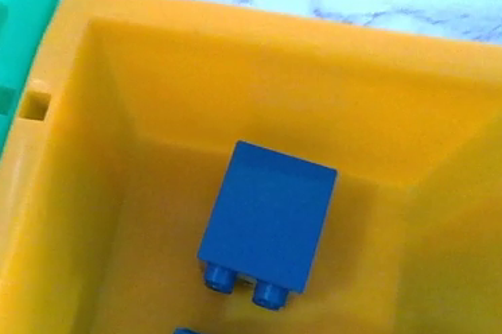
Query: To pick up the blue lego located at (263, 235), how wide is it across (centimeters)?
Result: 3.1 centimeters
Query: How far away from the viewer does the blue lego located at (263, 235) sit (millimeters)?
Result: 152 millimeters
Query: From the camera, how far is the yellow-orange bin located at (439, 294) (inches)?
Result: 5.7 inches
